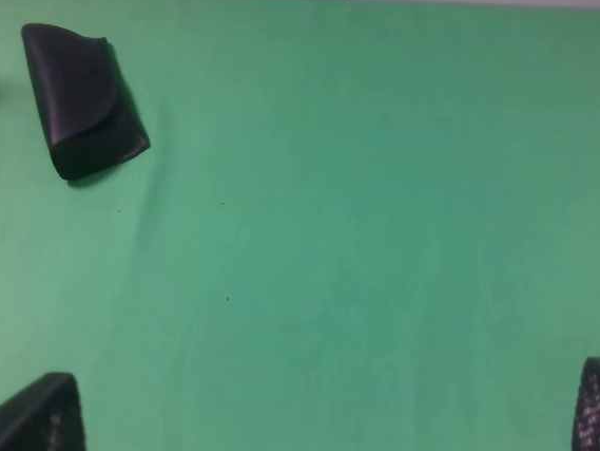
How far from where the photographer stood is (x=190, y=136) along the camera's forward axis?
0.528 m

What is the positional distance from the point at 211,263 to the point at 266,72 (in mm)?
208

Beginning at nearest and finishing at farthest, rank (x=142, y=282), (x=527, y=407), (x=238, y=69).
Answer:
(x=527, y=407) → (x=142, y=282) → (x=238, y=69)

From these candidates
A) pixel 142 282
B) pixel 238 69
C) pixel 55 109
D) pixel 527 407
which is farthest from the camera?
pixel 238 69

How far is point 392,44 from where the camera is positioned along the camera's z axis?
1.959 ft

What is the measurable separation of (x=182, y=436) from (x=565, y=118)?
1.272 ft

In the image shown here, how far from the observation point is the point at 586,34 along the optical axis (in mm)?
603

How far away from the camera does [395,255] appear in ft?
1.478

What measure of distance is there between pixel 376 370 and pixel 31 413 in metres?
0.323

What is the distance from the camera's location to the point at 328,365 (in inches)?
15.77

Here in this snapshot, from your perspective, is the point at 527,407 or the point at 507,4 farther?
the point at 507,4

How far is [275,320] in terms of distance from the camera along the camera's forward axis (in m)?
0.421

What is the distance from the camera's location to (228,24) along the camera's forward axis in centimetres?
62.0

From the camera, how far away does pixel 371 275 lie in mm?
441

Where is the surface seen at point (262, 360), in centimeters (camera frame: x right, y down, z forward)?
(-2.4, 8.5, 40.4)

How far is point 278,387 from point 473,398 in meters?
0.117

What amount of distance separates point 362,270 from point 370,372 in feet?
0.246

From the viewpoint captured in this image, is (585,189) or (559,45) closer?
(585,189)

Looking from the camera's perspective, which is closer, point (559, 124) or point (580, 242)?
point (580, 242)

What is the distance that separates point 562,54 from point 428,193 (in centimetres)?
21.5

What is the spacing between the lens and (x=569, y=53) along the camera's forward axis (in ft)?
1.918

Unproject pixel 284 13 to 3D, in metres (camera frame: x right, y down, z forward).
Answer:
(-0.015, -0.206, 0.631)

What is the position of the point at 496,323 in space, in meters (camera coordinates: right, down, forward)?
(0.127, 0.064, 0.416)
